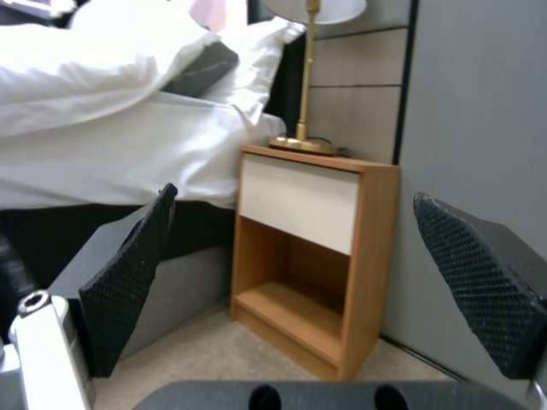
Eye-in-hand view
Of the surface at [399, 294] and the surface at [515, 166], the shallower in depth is the surface at [515, 166].
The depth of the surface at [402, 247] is 33.2 inches.
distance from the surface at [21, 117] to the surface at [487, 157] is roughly 38.8 inches
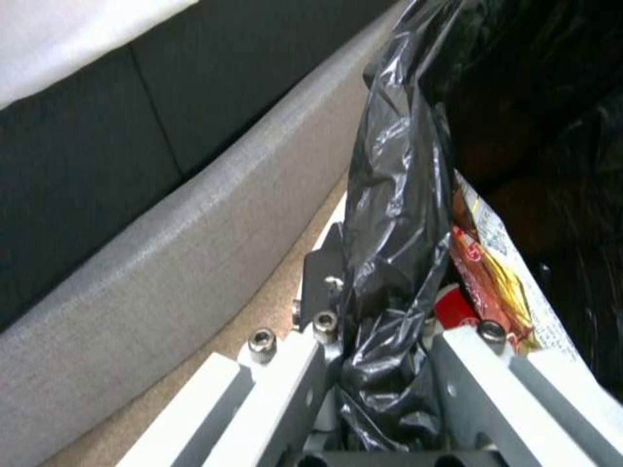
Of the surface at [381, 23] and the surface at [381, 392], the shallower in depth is the surface at [381, 392].
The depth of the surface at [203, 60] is 13.2 inches.
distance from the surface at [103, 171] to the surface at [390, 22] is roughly 20.4 inches
